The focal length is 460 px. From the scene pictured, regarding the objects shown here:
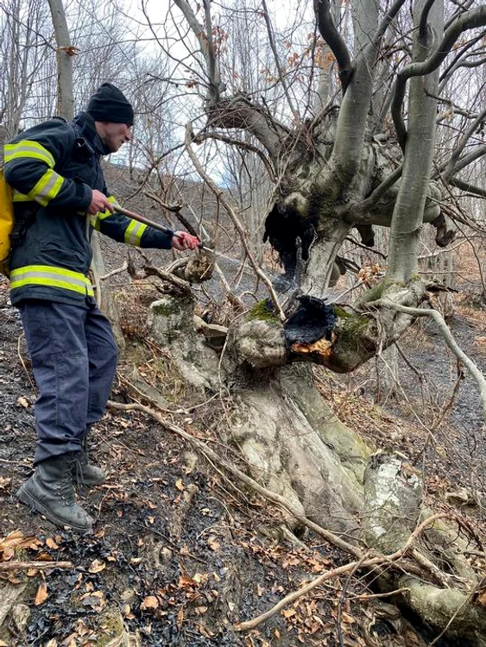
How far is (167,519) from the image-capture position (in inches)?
109

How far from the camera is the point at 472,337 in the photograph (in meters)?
13.8

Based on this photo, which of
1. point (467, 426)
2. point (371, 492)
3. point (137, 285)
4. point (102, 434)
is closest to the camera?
point (102, 434)

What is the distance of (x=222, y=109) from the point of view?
17.3 feet

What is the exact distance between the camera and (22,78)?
10828mm

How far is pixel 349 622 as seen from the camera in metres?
2.91

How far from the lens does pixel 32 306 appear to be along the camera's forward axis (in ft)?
7.68

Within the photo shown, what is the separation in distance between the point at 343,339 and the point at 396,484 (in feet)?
4.65

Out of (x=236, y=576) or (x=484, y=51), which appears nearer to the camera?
(x=236, y=576)

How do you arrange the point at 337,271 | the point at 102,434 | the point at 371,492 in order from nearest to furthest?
the point at 102,434
the point at 371,492
the point at 337,271

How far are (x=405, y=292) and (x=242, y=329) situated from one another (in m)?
1.48

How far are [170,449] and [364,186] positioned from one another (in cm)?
348

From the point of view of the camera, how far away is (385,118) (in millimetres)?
5836

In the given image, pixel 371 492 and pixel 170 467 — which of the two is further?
pixel 371 492

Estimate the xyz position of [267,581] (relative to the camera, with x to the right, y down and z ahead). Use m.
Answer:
(0.15, 1.63, 2.89)

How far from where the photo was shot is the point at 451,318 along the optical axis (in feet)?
46.4

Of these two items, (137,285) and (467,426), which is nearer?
(137,285)

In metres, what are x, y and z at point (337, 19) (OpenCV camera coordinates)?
(1.22, -3.94, 5.93)

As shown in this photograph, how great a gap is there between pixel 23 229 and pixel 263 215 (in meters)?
3.15

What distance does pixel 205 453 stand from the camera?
3.53 metres

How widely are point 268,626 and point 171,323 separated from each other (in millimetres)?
2801

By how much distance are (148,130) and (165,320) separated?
180 inches

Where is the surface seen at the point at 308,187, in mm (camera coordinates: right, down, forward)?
(707, -1465, 4930)
